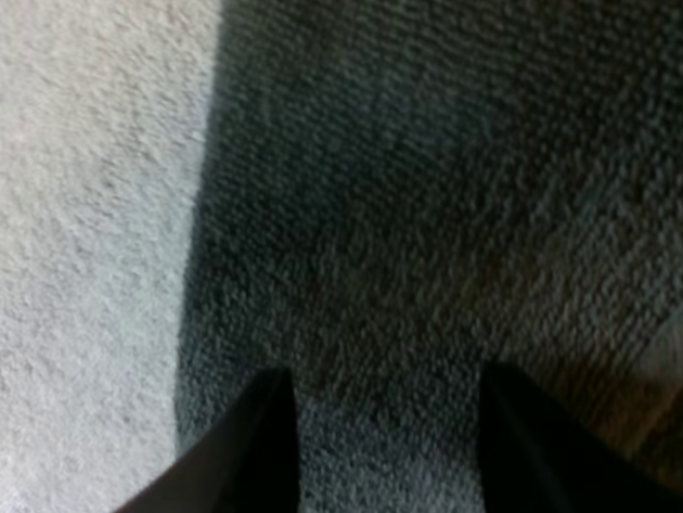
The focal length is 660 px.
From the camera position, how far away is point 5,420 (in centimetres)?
20.0

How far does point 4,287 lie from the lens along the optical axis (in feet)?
0.626

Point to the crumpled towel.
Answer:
(429, 192)

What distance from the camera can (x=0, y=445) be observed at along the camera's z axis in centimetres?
20.2

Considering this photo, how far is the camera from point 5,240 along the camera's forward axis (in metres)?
0.188
